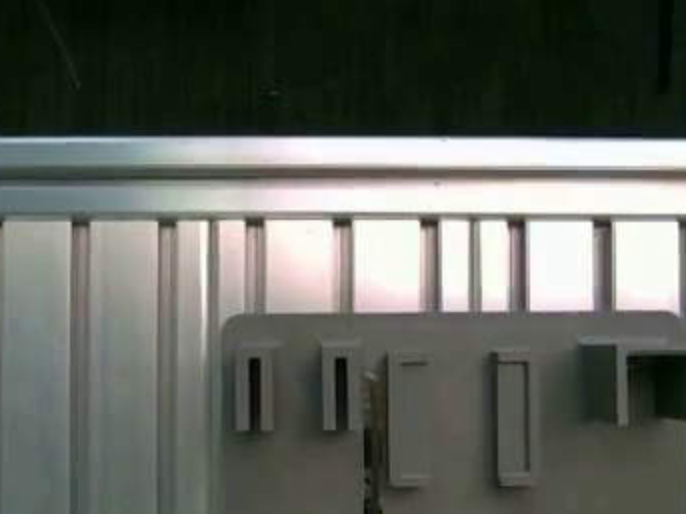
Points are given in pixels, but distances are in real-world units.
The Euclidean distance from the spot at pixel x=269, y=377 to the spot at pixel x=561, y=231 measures 14.9 cm.
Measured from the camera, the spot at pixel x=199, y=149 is 36.3 cm away.
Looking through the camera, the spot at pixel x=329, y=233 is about 36.2 cm away.
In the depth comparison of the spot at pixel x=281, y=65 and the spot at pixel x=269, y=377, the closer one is the spot at pixel x=269, y=377.
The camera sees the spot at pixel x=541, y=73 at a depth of 121.5 cm.
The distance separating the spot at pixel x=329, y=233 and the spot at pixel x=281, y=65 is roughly 88.6 cm.
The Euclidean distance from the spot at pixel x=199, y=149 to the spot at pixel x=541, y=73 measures 95.2 cm.
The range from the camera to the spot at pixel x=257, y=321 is 35.0 cm.
